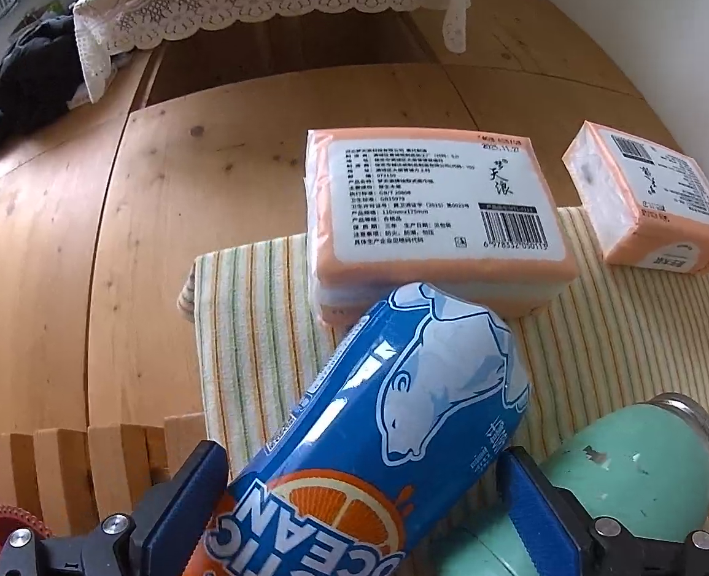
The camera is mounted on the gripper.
blue-and-orange soda can pixel - (360, 474)
distance from camera to the surface at (170, 489) - 3 in
